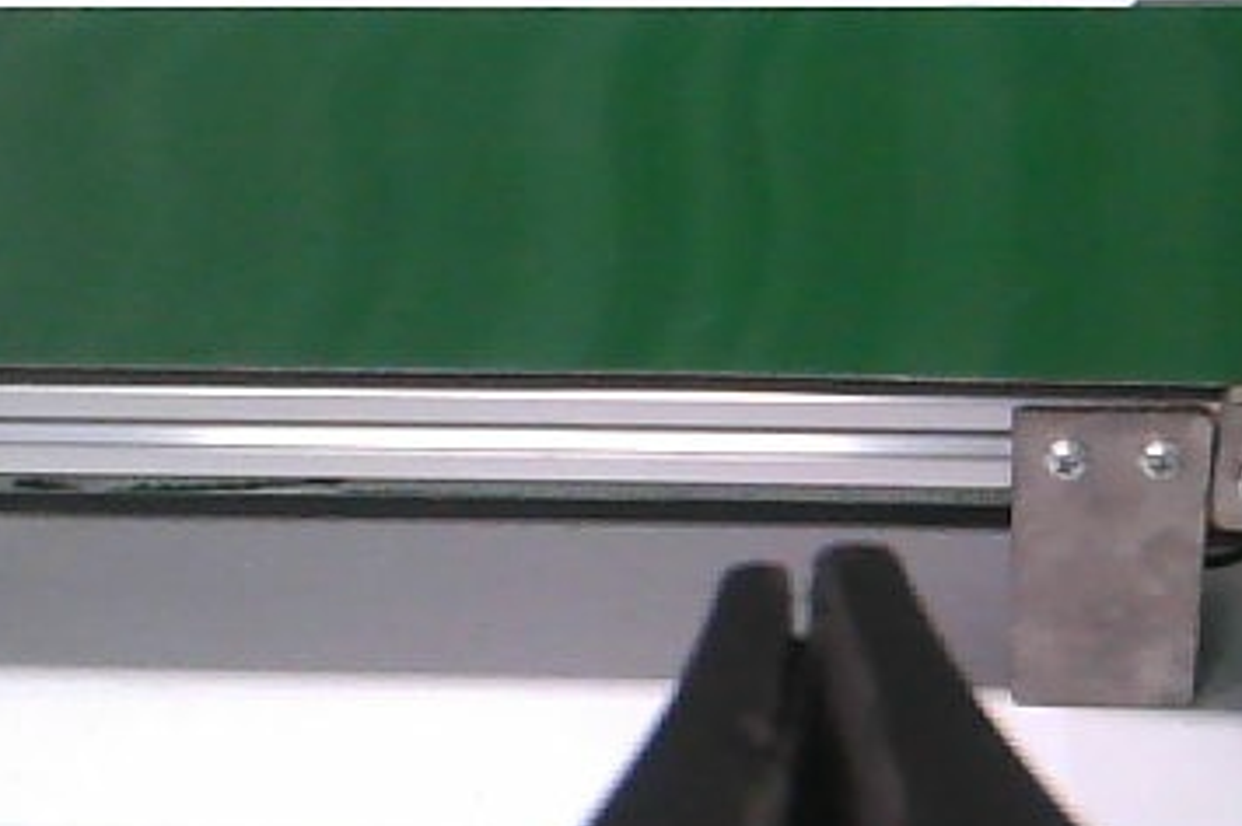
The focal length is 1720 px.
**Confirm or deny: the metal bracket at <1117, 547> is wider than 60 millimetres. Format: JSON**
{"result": false}

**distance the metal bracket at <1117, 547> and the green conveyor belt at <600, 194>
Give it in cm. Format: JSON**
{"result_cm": 12.4}

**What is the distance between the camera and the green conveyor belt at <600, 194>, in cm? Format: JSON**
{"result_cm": 34.9}

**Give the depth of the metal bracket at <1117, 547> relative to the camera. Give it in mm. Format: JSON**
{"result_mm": 302}

